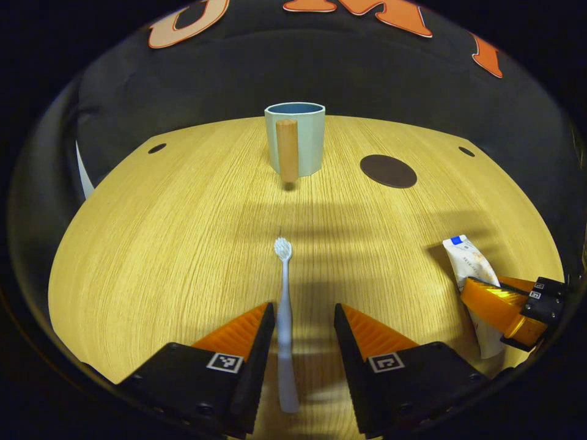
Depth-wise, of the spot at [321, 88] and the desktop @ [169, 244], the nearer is the desktop @ [169, 244].
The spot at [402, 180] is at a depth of 26.7 cm.
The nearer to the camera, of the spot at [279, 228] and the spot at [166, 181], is the spot at [279, 228].
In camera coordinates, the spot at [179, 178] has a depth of 29.8 cm.
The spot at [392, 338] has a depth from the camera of 8.1 cm.
